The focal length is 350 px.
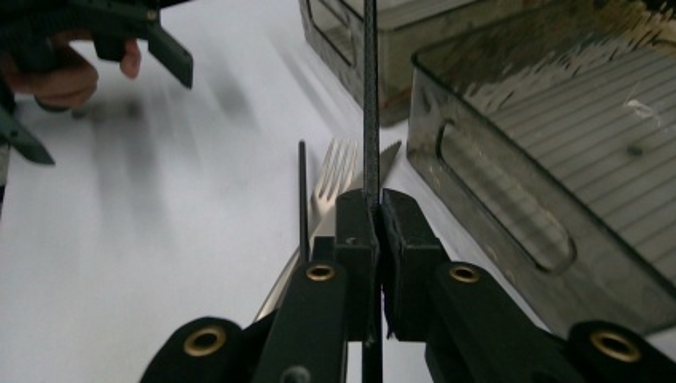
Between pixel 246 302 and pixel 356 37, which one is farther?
pixel 356 37

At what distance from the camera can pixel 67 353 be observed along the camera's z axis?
0.183 metres

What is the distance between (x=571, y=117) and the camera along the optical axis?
9.66 inches

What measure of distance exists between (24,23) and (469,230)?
0.284 m

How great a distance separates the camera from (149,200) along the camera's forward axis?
24.0 centimetres

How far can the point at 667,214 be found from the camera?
0.639 feet

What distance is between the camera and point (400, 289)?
0.072 m

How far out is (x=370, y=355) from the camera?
0.076m

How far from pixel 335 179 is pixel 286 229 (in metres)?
0.044

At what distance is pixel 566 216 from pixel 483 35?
120 millimetres

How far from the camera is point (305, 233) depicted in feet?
0.660

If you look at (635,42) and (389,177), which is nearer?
(389,177)

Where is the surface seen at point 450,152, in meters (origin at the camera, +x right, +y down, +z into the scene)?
(0.060, -0.021, 0.183)

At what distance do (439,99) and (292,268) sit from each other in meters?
0.118

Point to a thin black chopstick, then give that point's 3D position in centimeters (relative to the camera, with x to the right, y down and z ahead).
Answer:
(370, 96), at (1.1, -3.2, 11.6)

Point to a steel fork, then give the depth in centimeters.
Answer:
(335, 169), 22.8 centimeters

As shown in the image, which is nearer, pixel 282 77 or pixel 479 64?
pixel 479 64

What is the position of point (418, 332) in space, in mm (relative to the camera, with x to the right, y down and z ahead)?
(17, 30, 73)

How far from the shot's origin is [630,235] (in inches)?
7.46
